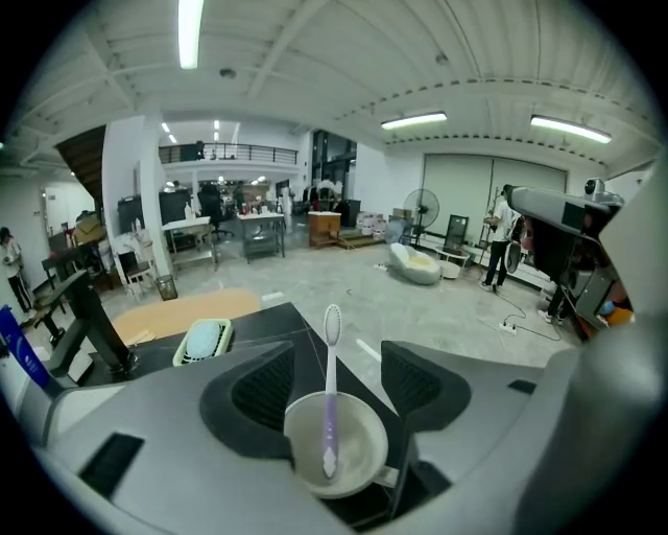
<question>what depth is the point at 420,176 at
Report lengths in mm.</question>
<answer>3587</answer>
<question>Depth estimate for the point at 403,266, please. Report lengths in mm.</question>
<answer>2170</answer>
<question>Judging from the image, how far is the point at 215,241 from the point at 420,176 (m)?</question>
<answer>5.112</answer>
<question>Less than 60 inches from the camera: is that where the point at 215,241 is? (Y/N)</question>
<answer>N.</answer>
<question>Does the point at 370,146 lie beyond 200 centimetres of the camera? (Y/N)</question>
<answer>Y.</answer>
